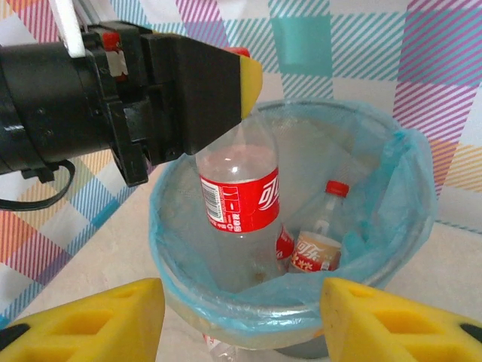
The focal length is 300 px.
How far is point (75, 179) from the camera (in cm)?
70.3
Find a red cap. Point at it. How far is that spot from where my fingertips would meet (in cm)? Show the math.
Where the fingertips would meet: at (242, 293), depth ≈ 9.3 cm
Red cap: at (335, 188), depth ≈ 39.9 cm
Forward = object depth - fingertip depth = 39.9 - 9.3 = 30.6 cm
Right of the fingertips ≈ 13.1 cm
Down from the fingertips ≈ -2.7 cm
Straight-line distance = √(forward² + right² + down²) = √(30.6² + 13.1² + (-2.7)²) = 33.4 cm
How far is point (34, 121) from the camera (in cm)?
12.6
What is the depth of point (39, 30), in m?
0.568
